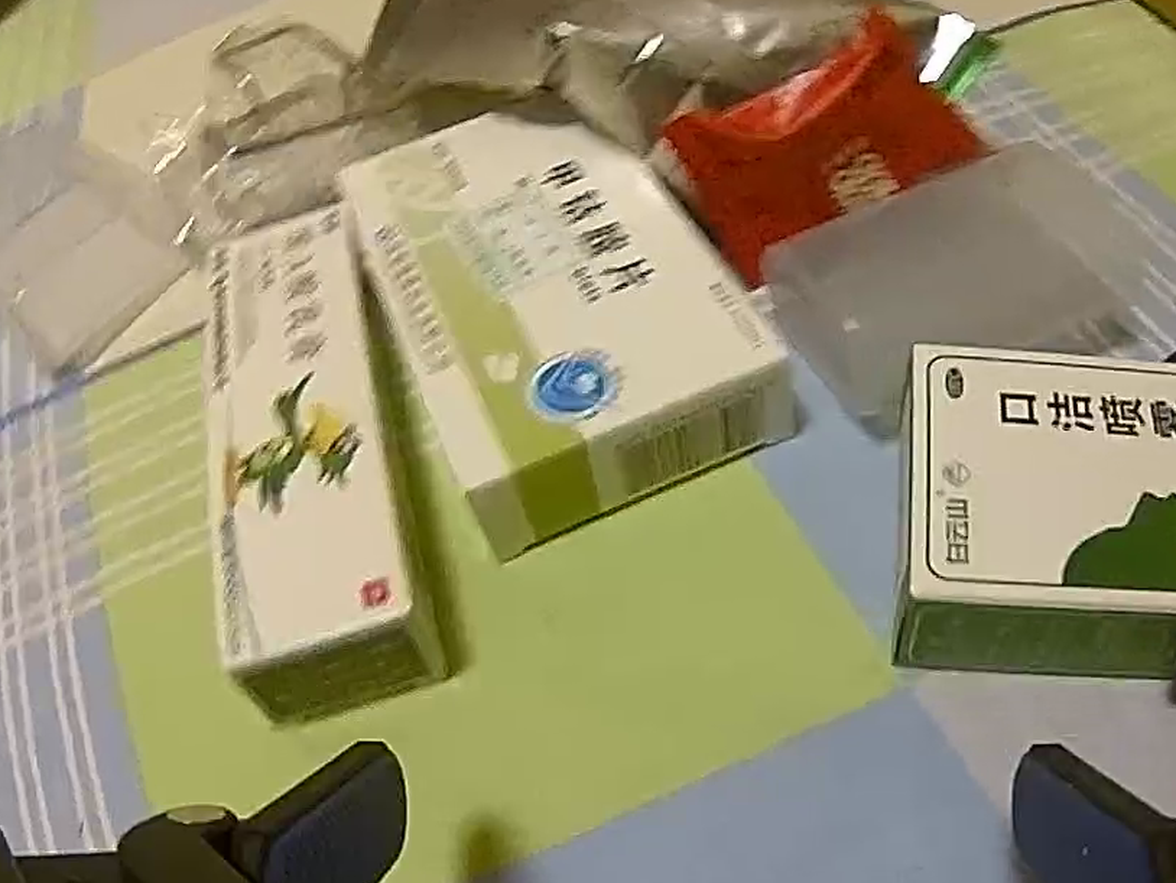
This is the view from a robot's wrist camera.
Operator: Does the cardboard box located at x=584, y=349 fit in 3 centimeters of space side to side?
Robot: no
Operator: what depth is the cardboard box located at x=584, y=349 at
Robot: 22.1 centimeters or so.
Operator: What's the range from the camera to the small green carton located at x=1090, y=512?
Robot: About 18.5 centimeters from the camera.
